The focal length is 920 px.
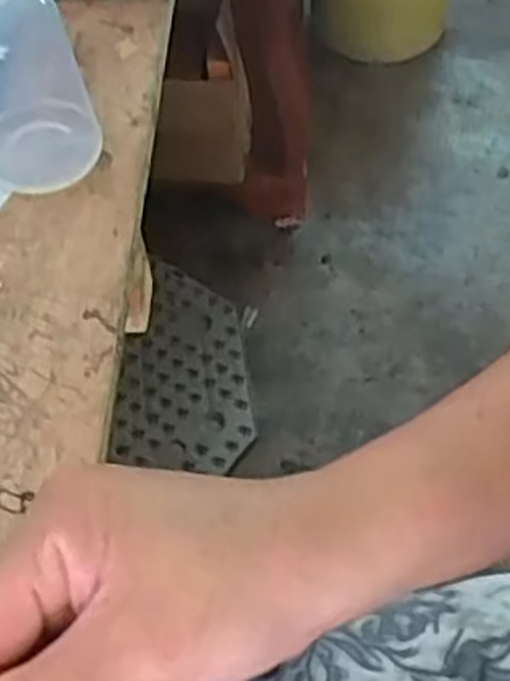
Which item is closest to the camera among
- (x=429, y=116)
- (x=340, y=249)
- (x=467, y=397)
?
(x=467, y=397)

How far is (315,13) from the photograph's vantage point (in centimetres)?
154.8

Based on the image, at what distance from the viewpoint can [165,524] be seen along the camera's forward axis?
0.238 metres

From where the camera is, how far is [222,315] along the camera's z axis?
130.4cm

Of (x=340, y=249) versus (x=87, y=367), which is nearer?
(x=87, y=367)

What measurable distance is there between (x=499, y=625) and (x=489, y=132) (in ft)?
3.799

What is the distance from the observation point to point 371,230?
54.74 inches

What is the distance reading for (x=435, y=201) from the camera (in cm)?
140.3

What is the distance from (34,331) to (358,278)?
3.065ft

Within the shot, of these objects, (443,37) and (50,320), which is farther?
(443,37)

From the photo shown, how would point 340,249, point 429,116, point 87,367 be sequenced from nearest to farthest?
point 87,367 → point 340,249 → point 429,116

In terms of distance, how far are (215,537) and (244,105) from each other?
3.525ft

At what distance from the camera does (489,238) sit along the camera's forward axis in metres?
1.347

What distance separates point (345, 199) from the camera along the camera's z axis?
1.419m

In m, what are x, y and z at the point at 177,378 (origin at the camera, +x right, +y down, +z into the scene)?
(-0.104, 0.051, 1.244)

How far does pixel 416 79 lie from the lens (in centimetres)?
157.7

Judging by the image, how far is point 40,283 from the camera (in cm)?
45.9

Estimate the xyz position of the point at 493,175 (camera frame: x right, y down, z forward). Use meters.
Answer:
(0.375, -0.259, 1.425)

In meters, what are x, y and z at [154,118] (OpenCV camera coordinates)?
(-0.056, -0.125, 0.522)

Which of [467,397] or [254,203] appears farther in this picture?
[254,203]

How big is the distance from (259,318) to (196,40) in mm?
379

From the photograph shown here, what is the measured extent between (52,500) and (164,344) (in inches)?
40.77

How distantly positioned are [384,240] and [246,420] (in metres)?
0.372
